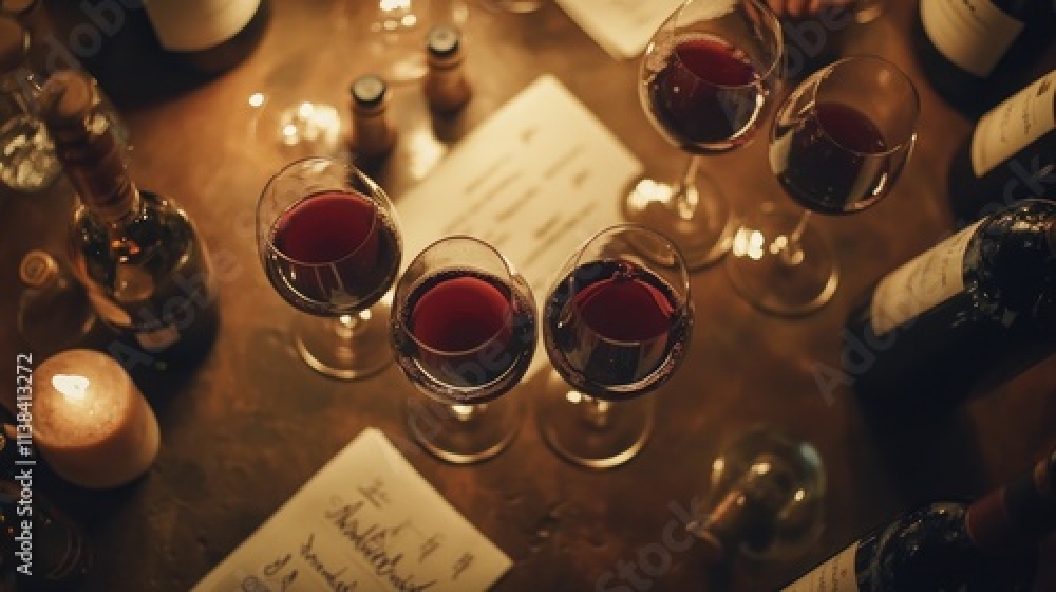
The z-distance from the camera to the wine glass at x=824, y=178 is 96.2 centimetres.
The wine bottle at x=129, y=239 appears at a camera distance of 94.6 centimetres.
The wine bottle at x=129, y=239 and the printed menu card at x=524, y=185 sit about 25.4 centimetres from each other.
